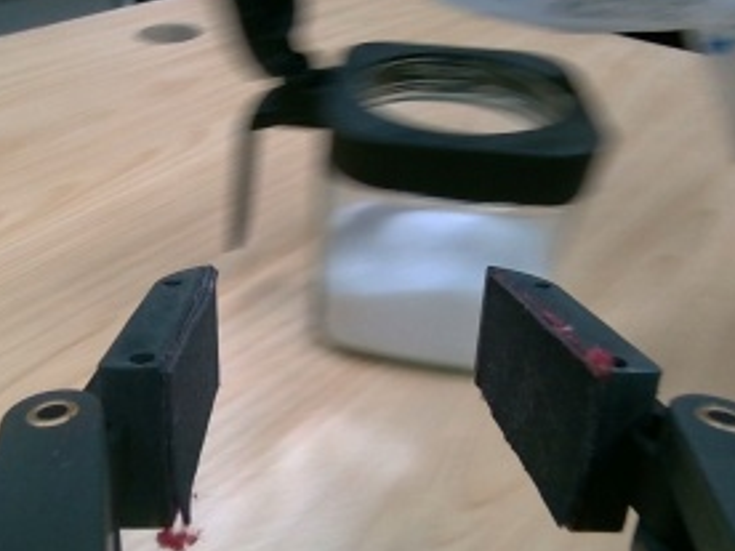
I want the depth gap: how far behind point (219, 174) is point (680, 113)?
3.8 inches

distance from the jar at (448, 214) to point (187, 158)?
7.1 inches

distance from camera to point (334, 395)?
7.2 inches

